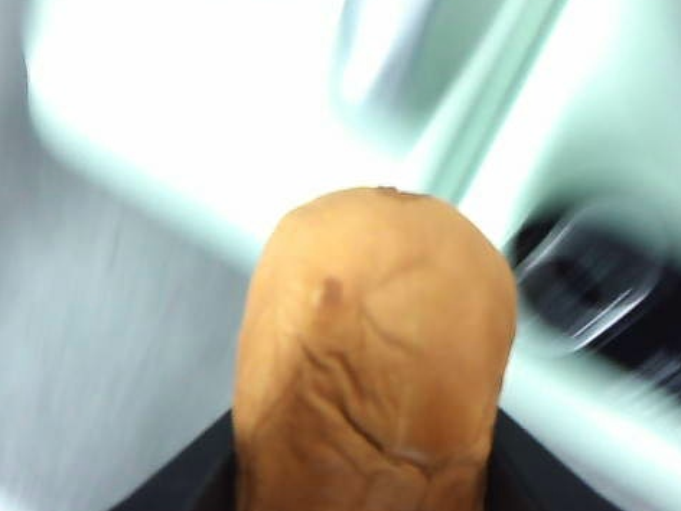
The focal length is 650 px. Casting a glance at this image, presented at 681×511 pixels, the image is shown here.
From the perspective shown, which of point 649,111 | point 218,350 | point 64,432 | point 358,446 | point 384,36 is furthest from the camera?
point 64,432

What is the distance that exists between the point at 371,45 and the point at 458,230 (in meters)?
0.08

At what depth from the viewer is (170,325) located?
0.33m

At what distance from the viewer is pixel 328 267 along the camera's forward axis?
3.56 inches

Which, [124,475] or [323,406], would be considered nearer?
[323,406]

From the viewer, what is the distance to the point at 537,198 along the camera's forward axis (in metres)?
0.21

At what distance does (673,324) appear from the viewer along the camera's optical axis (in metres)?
0.20

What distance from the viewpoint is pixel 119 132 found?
0.914 ft

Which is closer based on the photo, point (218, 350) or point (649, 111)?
point (649, 111)

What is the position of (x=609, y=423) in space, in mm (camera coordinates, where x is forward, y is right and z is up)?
(211, 88, -55)

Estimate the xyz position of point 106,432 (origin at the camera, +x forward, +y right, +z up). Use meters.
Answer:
(0.340, -0.121, -0.092)

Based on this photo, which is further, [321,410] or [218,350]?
[218,350]

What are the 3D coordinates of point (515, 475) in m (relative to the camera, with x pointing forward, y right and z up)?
(0.090, 0.024, -0.031)

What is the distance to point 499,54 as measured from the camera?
0.19 metres

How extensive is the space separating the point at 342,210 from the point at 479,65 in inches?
4.40

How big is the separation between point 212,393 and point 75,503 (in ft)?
0.34

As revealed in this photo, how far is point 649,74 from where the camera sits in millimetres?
197

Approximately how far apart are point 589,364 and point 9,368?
303 millimetres

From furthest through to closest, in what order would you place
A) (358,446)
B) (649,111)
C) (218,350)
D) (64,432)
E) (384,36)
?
(64,432)
(218,350)
(649,111)
(384,36)
(358,446)

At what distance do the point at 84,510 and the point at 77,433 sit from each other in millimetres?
40

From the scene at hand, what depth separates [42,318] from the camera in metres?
0.35

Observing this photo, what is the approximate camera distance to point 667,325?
20.0 cm

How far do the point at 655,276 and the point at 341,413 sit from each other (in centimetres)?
14.8
